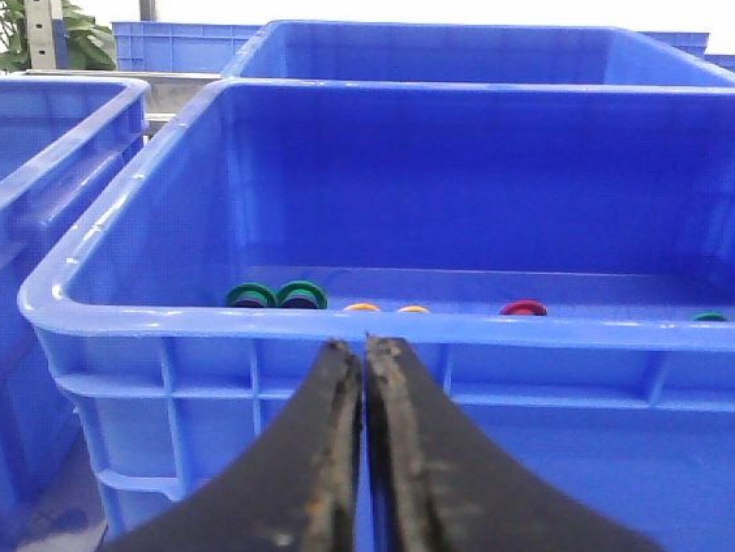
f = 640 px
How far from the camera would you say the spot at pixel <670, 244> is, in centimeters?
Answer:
53.7 cm
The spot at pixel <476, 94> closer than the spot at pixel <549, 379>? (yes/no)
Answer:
no
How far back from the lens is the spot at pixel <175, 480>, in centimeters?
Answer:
24.2 cm
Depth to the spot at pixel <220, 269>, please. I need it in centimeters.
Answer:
46.0 cm
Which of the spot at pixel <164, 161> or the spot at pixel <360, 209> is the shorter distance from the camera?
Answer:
the spot at pixel <164, 161>
